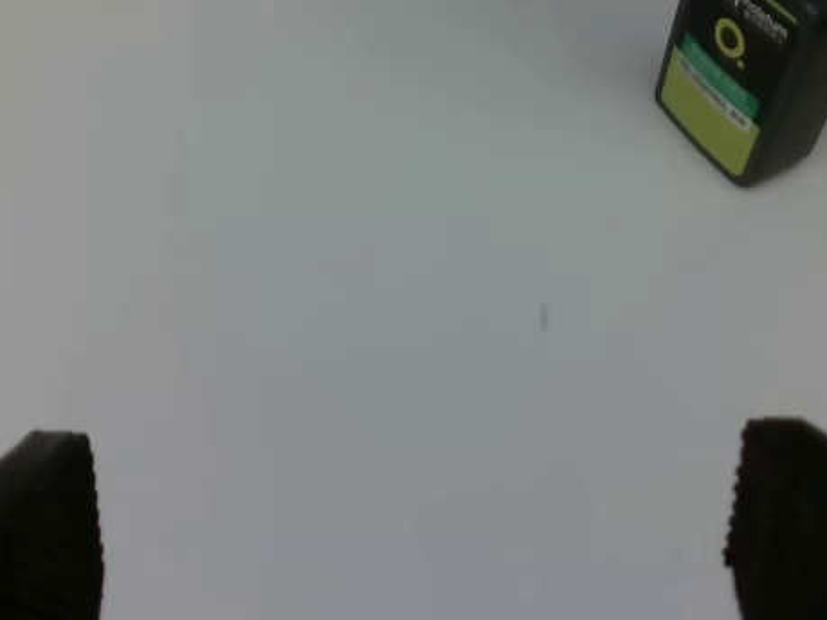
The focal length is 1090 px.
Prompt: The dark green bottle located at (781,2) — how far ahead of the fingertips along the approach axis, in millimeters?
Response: 258 mm

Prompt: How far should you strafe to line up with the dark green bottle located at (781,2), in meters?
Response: right: 0.130 m

